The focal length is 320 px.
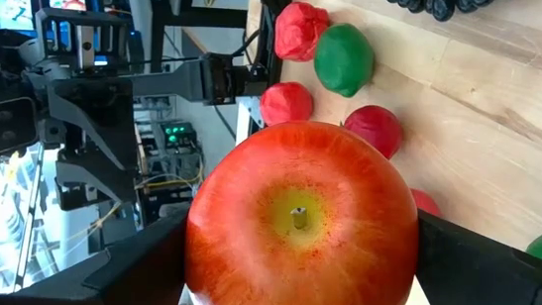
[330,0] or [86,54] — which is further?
[330,0]

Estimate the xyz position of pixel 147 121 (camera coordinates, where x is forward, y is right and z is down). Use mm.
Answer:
(5451, -2088, -521)

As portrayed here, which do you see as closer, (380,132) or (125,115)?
(125,115)

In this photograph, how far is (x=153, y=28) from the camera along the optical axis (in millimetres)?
1091

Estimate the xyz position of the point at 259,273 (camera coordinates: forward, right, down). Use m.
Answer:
(0.080, -0.003, 0.031)

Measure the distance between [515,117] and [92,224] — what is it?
17.208 feet

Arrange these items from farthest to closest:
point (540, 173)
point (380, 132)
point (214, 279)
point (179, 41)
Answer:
1. point (179, 41)
2. point (380, 132)
3. point (540, 173)
4. point (214, 279)

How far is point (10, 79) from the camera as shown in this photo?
10.62 inches

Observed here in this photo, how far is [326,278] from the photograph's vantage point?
78 mm

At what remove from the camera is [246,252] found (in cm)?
8.3

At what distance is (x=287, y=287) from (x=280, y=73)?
1.780ft

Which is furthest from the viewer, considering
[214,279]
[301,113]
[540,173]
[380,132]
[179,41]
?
[179,41]

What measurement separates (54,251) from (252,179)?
5.580 meters

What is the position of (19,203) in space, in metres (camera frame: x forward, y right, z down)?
(4.684, -3.696, 0.752)

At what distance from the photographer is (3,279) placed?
4307 mm

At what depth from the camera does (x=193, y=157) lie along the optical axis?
194.91 inches

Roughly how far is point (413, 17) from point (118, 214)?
4.984 meters

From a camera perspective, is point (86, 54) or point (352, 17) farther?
point (352, 17)

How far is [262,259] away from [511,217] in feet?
0.881

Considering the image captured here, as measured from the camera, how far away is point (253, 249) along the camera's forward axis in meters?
0.083

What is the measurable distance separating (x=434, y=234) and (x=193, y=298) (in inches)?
2.75

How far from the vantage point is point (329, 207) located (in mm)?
86

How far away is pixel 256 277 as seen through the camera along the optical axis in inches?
3.15
